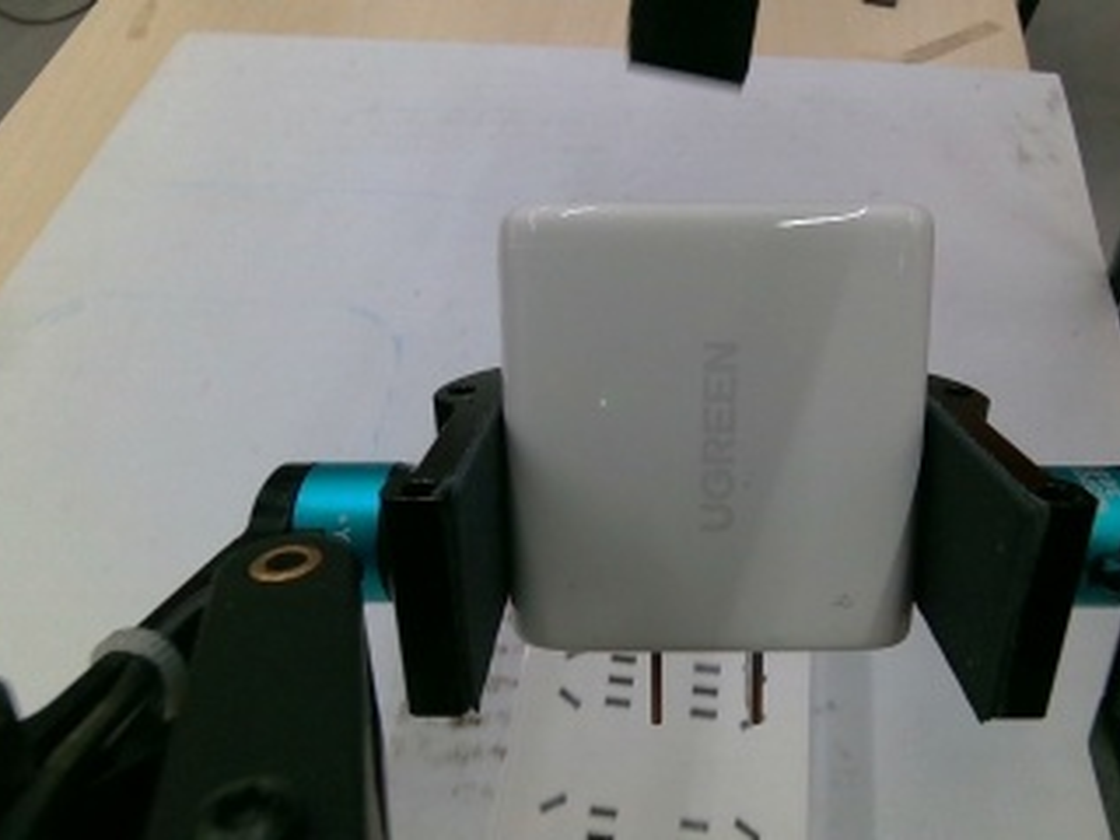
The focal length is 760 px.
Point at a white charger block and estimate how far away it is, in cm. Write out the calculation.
Position in the image: (719, 323)
Edges: (715, 208), (715, 649)
Span in the image = 649 - 208 = 441 px
True span ≈ 5.3 cm
Depth = focal length * true span / span in the image = 760 * 5.3 / 441 = 9.1 cm
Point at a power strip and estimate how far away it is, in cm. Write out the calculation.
Position in the image: (698, 778)
Edges: (512, 743), (806, 743)
Span in the image = 806 - 512 = 294 px
True span ≈ 8.4 cm
Depth = focal length * true span / span in the image = 760 * 8.4 / 294 = 21.7 cm
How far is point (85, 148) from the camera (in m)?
0.40
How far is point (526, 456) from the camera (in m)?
0.09
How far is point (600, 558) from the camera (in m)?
0.09
